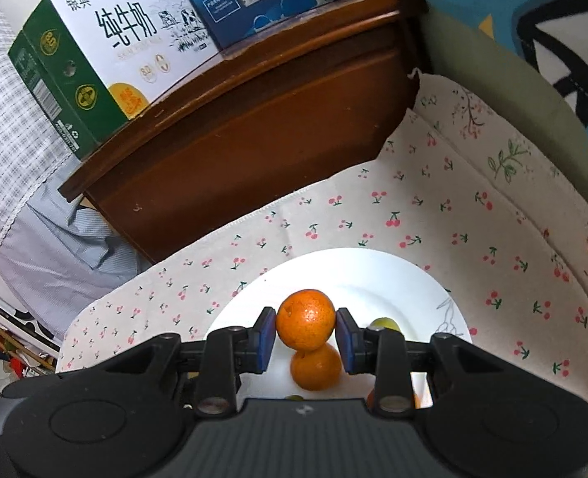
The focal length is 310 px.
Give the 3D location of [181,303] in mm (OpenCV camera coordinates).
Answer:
(-120, 68, 307)

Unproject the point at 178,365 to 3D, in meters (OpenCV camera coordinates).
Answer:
(-0.034, 0.037, 0.081)

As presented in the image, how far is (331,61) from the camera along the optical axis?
25.3 centimetres

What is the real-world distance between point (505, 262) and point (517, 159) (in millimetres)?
70

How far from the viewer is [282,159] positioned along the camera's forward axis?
33.2 cm

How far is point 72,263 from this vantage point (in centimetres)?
52.3

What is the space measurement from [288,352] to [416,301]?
97 millimetres

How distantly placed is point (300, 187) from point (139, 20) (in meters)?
0.320

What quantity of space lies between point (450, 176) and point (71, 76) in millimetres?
386

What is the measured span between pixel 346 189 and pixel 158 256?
12.03 inches

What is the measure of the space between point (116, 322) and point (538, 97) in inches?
18.28

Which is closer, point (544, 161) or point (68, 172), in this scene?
point (544, 161)

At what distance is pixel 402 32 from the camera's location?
0.228 m

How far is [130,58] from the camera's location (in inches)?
11.07

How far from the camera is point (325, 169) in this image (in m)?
0.341

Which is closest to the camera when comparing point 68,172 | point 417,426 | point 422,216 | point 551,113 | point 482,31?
point 417,426

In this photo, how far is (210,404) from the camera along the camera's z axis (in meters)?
0.057

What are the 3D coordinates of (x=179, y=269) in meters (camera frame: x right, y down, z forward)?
(-0.136, 0.036, 0.346)

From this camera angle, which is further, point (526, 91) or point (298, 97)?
point (298, 97)

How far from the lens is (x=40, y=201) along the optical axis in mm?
464

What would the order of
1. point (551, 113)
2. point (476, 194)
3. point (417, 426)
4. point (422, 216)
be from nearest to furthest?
point (417, 426)
point (551, 113)
point (476, 194)
point (422, 216)

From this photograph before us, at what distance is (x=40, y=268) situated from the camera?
49.8 cm

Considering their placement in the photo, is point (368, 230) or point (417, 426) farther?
point (368, 230)
